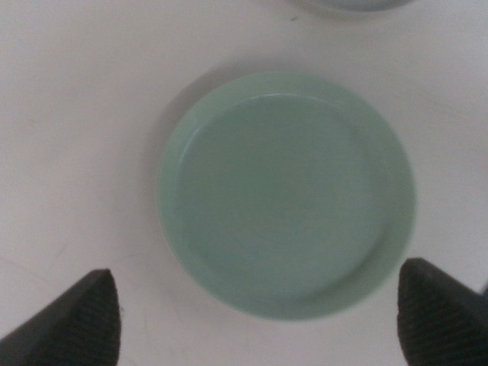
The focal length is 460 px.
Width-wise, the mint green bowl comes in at 20 cm.
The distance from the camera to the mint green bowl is 36 cm.
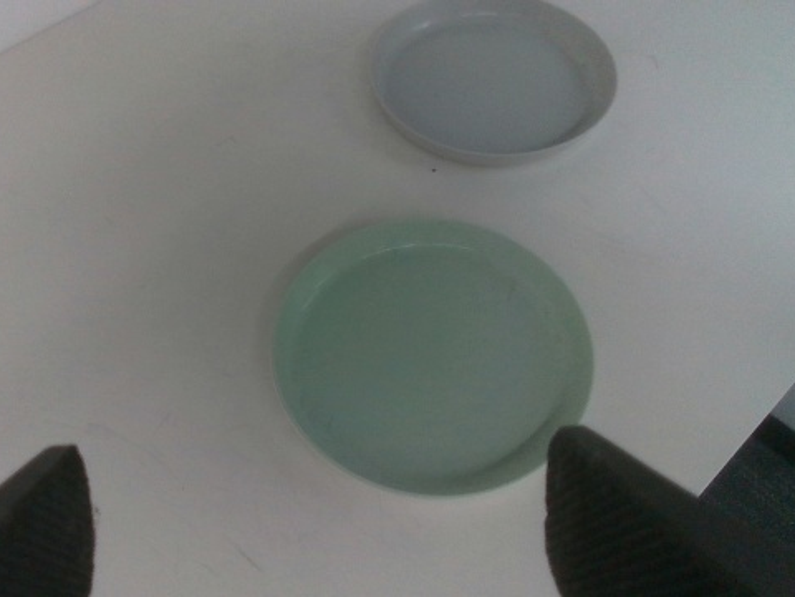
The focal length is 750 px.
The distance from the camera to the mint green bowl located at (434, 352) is 48 cm.
